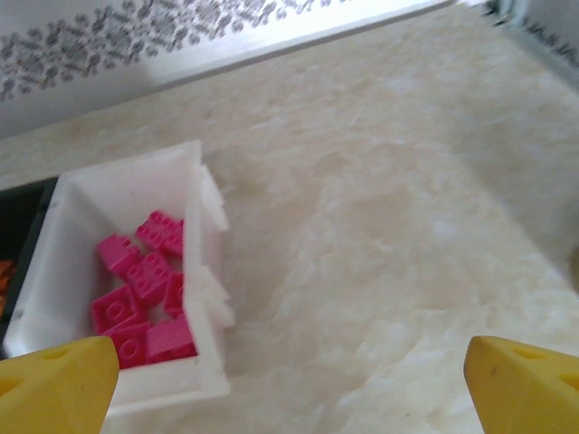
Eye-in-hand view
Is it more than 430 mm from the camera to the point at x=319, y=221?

no

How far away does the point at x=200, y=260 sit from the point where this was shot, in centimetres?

21.9 cm

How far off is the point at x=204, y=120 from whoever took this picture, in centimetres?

42.9 cm

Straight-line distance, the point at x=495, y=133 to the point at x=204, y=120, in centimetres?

31.4 cm

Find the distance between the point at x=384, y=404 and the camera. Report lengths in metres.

0.224 m

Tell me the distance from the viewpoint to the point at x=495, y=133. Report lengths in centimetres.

33.5 cm

